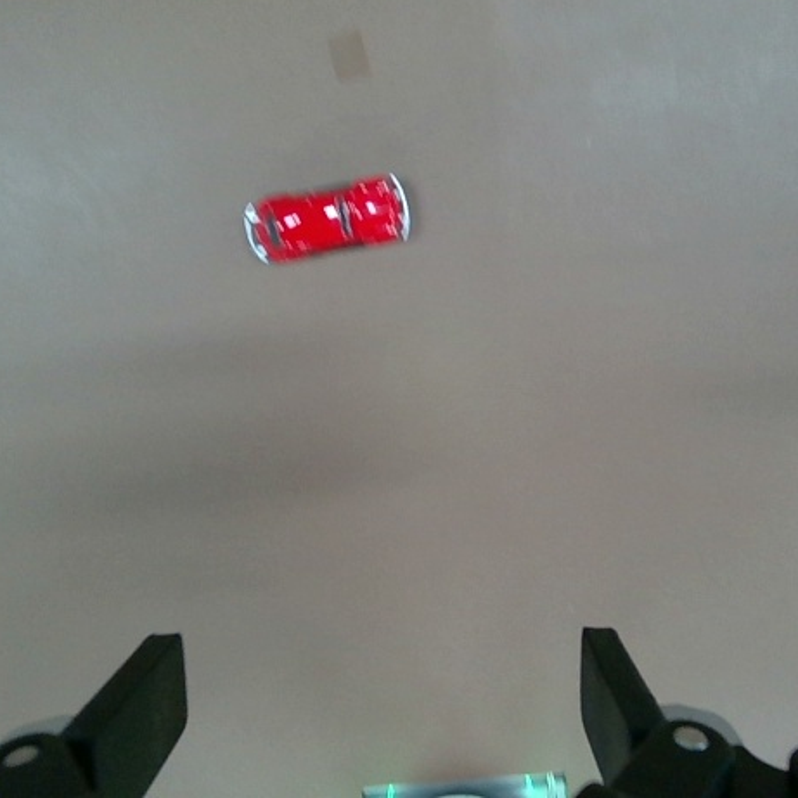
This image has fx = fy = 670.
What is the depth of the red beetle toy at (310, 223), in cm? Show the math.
Actual size ≈ 11.9 cm
Edges: (249, 236), (407, 205)
Size in the image = sqrt((407 - 249)^2 + (236 - 205)^2) = 161 px
Depth = focal length * actual size / size in the image = 670 * 11.9 / 161 = 49.5 cm
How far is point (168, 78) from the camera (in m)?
0.467
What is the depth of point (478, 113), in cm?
46.9
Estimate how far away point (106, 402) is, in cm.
53.4
